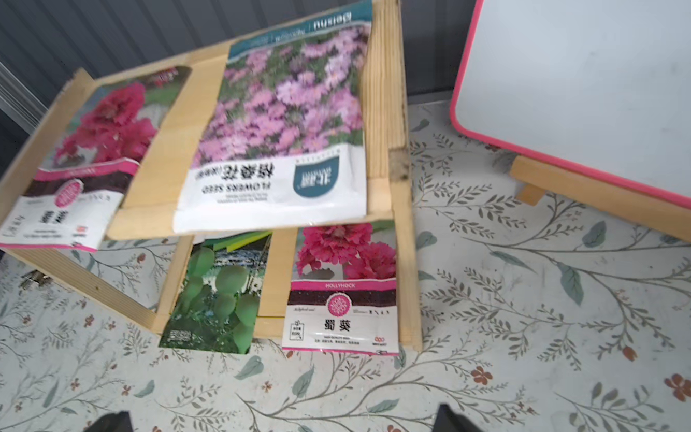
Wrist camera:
(1) From where the camera stands, is point (299, 316) or point (109, 166) closer?
Solution: Point (109, 166).
(2) Not the pixel distance, the real one: how far is point (570, 340) from point (133, 119)? In inches, please. Roughly is fine.
Solution: 16 inches.
(3) Compute the depth of point (570, 340) in camera coordinates. In inches, please. Roughly is fine.
Solution: 13 inches.
(4) closer one? point (133, 119) / point (547, 83)
Solution: Point (133, 119).
